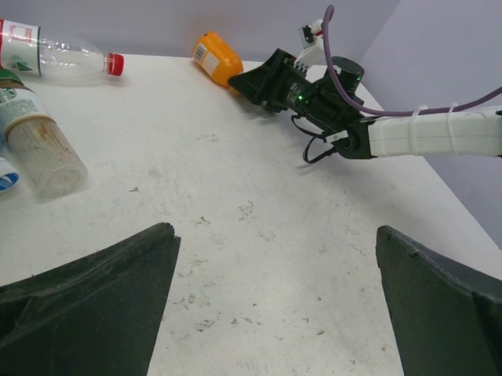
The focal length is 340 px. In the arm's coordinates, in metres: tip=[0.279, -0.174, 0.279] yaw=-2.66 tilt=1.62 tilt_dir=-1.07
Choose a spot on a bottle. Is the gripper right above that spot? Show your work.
Bottle: at (39, 145)
Spot straight below the gripper: (163, 374)
Gap right in the picture ≈ -0.190 m
Gap up in the picture ≈ 0.191 m
Picture right, in the arm's axes = (cos(yaw), sin(yaw)) = (cos(-2.66), sin(-2.66)) = (-0.886, -0.463)
Picture up, in the arm's axes = (-sin(yaw), cos(yaw)) = (0.463, -0.886)
Move = gap right × picture right + gap up × picture up = -0.190 × (-0.886, -0.463) + 0.191 × (0.463, -0.886) = (0.257, -0.081) m
Goal = tip + move = (0.279, -0.174) + (0.257, -0.081) = (0.536, -0.255) m
Length of the move = √(0.257² + (-0.081)²) = 0.269 m
Lined up (within 0.02 m)? 0.269 ≥ 0.02, so no
